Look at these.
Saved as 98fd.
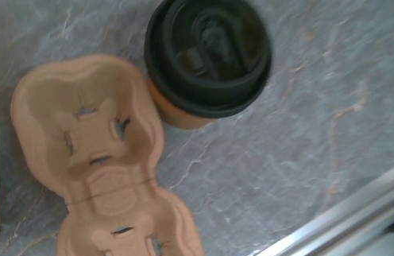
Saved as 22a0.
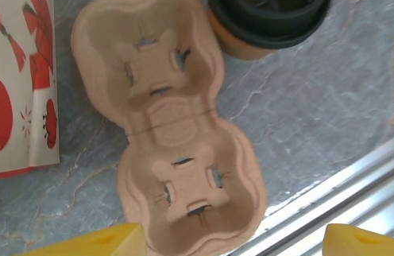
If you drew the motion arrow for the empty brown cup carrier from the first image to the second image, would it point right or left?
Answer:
right
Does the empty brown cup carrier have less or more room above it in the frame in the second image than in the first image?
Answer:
less
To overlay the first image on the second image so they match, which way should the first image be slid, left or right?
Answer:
right
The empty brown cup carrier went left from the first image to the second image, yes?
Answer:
no
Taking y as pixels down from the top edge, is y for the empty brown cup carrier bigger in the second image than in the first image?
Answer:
no
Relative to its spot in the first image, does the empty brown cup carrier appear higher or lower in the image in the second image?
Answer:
higher
